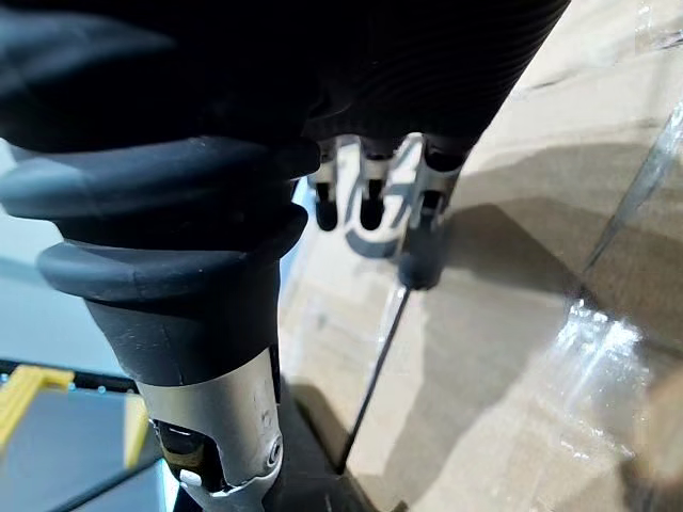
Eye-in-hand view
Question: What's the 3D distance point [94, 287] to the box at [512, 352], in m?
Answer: 0.121 metres.

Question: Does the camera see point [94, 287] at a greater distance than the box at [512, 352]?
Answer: No.

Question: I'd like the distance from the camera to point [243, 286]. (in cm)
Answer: 6.2 centimetres.

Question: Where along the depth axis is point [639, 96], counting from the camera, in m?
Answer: 0.108 metres.

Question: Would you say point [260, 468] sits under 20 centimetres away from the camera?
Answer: Yes.

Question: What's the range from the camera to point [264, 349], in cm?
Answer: 7.8 centimetres.

